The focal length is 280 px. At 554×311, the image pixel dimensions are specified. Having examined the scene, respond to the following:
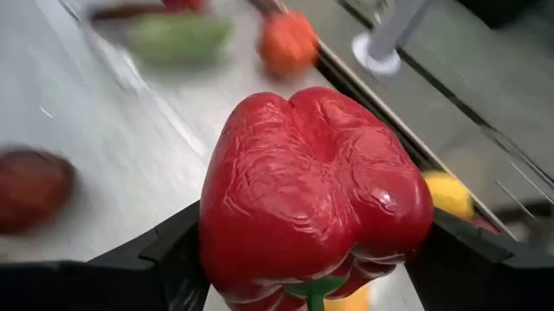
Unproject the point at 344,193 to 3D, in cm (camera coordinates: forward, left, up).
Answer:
(7.0, -1.6, -0.9)

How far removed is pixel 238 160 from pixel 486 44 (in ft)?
8.301

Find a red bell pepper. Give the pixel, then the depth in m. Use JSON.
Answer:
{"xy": [316, 194], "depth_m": 0.067}

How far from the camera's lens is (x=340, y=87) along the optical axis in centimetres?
39.1

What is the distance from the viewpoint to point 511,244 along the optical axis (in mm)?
65

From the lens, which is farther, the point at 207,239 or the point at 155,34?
the point at 155,34

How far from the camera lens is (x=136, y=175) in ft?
0.965

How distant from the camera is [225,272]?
6.8 cm

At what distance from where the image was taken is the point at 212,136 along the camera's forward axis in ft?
1.080

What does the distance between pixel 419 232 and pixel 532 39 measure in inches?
113.97

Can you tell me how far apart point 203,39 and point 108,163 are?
177 mm

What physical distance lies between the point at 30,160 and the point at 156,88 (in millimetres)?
158

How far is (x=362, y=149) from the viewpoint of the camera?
77mm

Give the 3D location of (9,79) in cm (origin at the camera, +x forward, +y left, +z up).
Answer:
(31.6, 30.6, 8.9)

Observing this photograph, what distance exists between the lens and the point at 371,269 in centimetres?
8.3

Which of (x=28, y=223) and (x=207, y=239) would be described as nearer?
(x=207, y=239)

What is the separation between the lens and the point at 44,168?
0.223 m

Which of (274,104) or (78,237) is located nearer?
(274,104)
